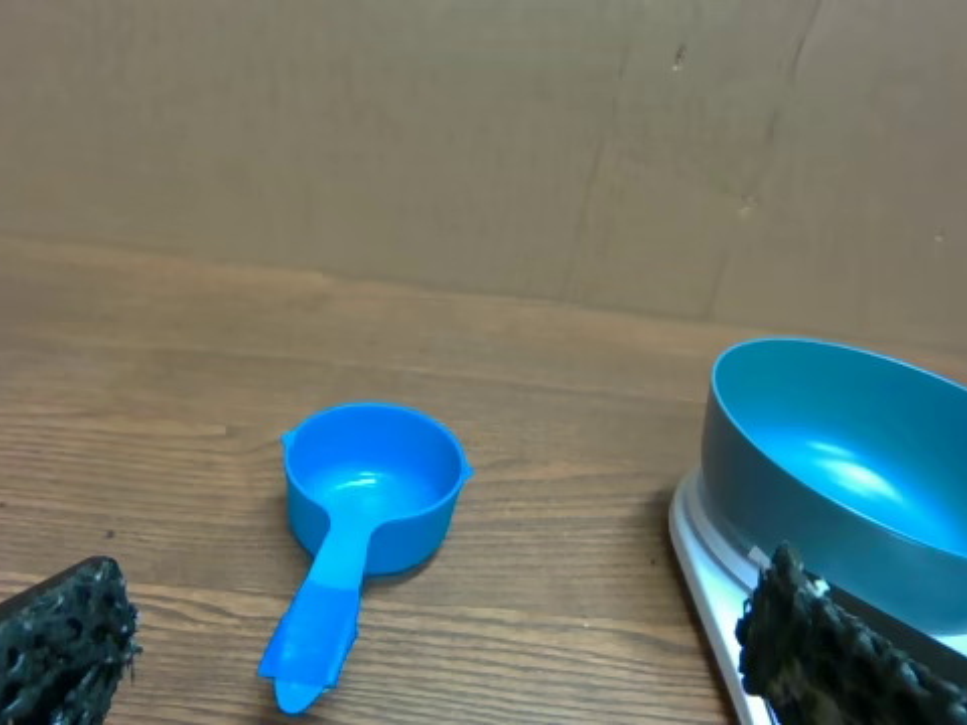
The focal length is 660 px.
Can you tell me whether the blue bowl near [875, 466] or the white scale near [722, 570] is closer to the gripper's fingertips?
The white scale
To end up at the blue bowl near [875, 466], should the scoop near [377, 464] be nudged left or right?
Right
